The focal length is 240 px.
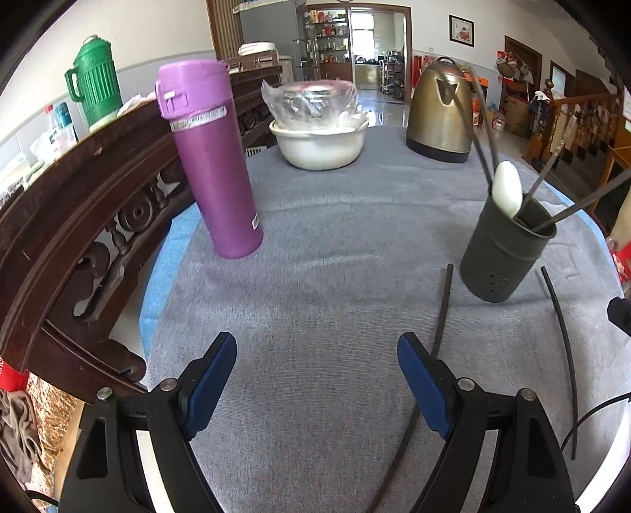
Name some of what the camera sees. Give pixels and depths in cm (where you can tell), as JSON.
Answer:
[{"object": "brass kettle", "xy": [439, 115], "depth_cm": 36.1}, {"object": "dark carved wooden rail", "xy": [78, 221]}, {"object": "purple thermos", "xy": [212, 158], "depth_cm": 18.8}, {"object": "dark grey utensil cup", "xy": [504, 253], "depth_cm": 17.1}]

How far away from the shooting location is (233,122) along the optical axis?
17.4cm

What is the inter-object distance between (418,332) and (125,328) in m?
0.36

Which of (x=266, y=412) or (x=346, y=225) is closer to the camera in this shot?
(x=266, y=412)

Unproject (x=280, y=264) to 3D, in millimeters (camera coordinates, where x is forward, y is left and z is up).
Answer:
(275, 39, 7)

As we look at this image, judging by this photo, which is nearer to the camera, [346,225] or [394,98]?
[346,225]

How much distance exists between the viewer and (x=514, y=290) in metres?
0.20

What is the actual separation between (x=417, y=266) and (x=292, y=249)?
5.82 inches

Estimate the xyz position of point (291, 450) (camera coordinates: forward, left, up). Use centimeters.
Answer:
(15.0, 1.8, -14.0)

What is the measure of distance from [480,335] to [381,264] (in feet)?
0.44

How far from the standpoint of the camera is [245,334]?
0.22 meters

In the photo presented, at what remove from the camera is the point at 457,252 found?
26.6 centimetres

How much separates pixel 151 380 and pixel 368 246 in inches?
11.35

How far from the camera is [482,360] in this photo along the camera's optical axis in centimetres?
17.8

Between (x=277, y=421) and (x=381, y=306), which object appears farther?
(x=381, y=306)

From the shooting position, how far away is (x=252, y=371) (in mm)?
197

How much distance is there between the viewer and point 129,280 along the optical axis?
10.37 inches

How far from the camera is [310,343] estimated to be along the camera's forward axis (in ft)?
0.69
